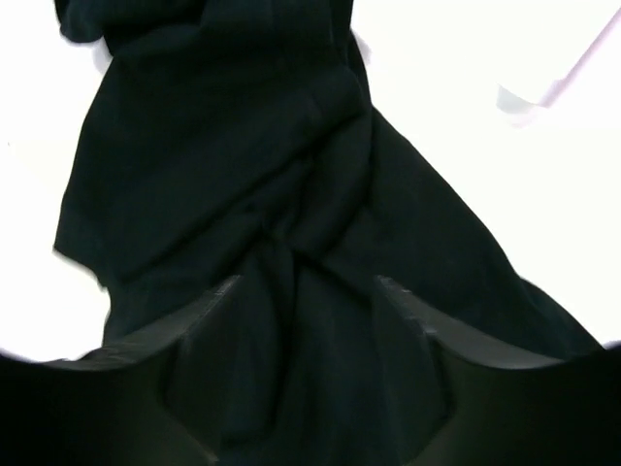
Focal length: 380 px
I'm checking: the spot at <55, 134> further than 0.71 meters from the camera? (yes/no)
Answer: no
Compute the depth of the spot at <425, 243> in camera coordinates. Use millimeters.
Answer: In this image, the depth of the spot at <425, 243> is roughly 200 millimeters.
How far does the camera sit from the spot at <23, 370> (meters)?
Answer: Relative to the camera, the spot at <23, 370> sits at a depth of 0.040 meters.
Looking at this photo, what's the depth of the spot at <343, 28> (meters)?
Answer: Measured from the camera, the spot at <343, 28> is 0.190 meters away.
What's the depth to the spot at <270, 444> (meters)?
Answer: In this image, the depth of the spot at <270, 444> is roughly 0.197 meters.
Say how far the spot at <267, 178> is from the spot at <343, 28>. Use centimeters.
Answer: The actual distance between the spot at <267, 178> and the spot at <343, 28> is close to 8.4 centimeters.
